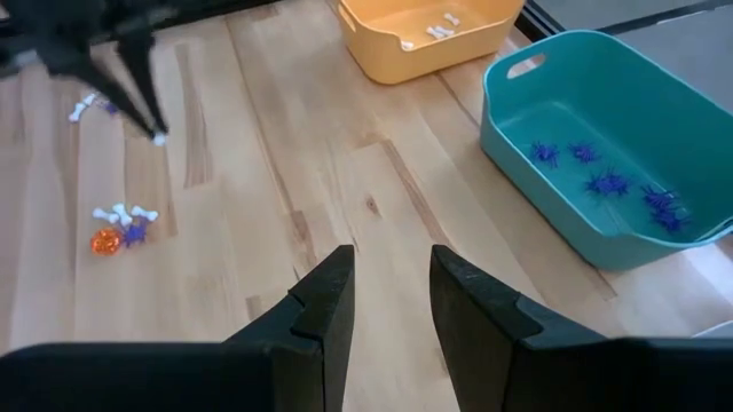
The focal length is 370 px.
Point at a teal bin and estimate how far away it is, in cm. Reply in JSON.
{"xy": [599, 98], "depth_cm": 36.3}
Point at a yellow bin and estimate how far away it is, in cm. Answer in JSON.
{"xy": [397, 53], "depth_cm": 37.2}
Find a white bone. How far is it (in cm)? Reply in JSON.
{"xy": [118, 207], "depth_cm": 34.5}
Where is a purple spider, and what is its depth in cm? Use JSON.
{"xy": [545, 152], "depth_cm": 36.1}
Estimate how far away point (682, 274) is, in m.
0.298
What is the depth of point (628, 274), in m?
0.299
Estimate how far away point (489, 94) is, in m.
0.339
